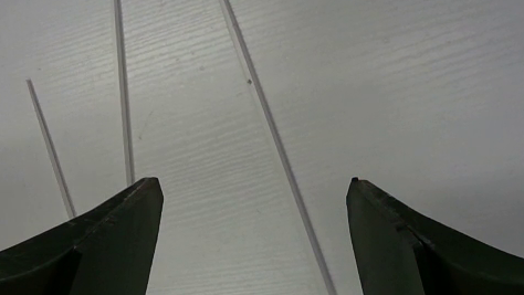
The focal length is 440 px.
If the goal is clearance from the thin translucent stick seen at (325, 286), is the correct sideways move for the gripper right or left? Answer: left
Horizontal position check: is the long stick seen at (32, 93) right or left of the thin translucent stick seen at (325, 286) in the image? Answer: left
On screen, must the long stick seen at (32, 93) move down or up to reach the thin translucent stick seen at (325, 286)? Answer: down
